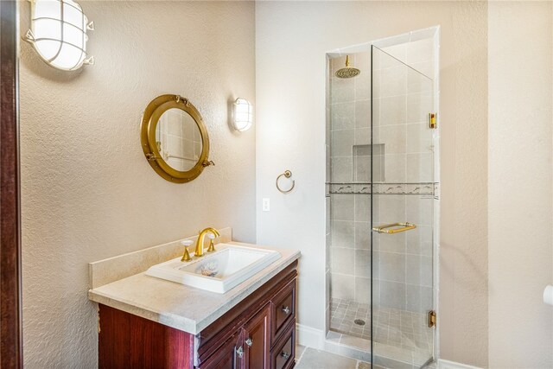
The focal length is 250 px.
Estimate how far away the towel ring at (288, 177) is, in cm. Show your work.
Edge pixels: (286, 170), (286, 194)
Real span ≈ 19.6 cm
Span in pixels = 194 - 170 = 24 px
Depth = focal length × real span / span in pixels = 250 × 19.6 / 24 = 204.2 cm
